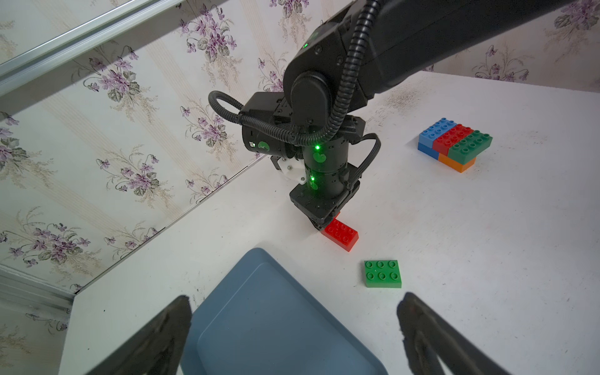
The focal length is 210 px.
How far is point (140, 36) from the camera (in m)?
0.426
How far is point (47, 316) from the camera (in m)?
0.503
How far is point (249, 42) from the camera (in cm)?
53.9
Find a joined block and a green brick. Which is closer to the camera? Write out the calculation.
Joined block: pixel (430, 134), depth ≈ 41.3 cm
Green brick: pixel (382, 271), depth ≈ 31.0 cm
Compare the depths: 31.0 < 41.3
Answer: green brick
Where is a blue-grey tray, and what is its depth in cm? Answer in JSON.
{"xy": [263, 328], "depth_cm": 33.0}
